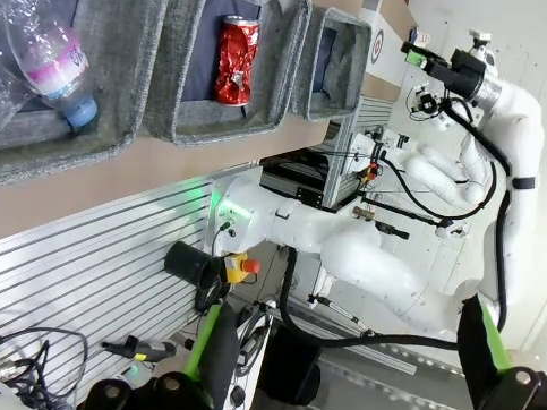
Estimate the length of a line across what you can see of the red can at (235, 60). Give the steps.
Real size ≈ 4.7 cm
Endpoints: (219, 58), (252, 63)
Apparent size = √((252 − 219)² + (63 − 58)²) = 33 px
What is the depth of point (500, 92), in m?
0.781
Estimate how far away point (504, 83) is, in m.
0.788
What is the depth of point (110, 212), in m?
0.649
